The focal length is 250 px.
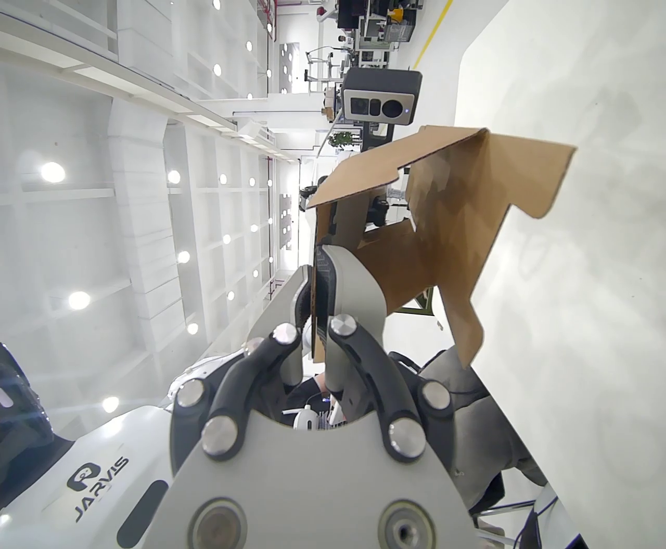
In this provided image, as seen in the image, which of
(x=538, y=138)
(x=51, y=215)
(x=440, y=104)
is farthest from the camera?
(x=51, y=215)

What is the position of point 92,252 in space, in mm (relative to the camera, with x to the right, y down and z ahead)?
(-3001, -94, 3064)

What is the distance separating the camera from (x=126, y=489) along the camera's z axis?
24.1 cm

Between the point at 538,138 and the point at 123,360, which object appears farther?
the point at 123,360

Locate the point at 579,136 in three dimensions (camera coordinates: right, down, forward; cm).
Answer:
(25.9, -12.6, 22.9)

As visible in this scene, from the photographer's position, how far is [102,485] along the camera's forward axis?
9.25 inches

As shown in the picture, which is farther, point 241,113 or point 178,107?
point 241,113

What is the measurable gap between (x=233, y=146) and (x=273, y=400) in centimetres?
614.7

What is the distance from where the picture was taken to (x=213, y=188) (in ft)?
15.862

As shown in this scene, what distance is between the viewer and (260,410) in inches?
2.70

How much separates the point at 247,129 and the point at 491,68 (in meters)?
5.150

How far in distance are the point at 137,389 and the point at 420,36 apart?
590.2 cm

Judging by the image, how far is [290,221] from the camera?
250.82 inches

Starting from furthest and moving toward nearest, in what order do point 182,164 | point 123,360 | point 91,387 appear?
point 182,164
point 123,360
point 91,387

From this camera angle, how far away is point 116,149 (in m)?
3.204

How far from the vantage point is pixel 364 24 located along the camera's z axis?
117.30 inches

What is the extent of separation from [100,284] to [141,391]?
179.9 cm

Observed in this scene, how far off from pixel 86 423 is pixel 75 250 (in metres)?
2.303

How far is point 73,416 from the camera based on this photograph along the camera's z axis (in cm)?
284.3

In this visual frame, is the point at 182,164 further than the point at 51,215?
Yes

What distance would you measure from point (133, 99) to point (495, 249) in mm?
4632

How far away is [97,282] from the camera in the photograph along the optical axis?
123.22 inches

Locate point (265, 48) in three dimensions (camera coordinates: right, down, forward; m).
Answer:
(-1.388, -4.883, 5.497)
